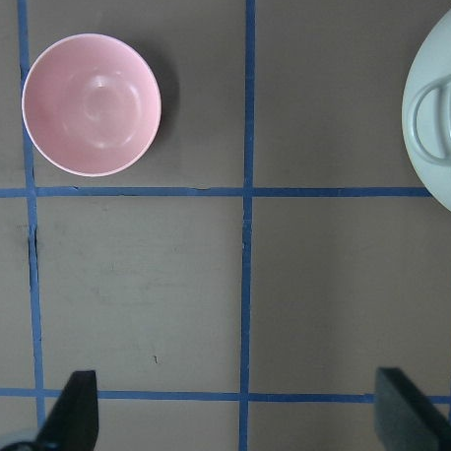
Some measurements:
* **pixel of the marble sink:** not in the image
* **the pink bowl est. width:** 13.4 cm
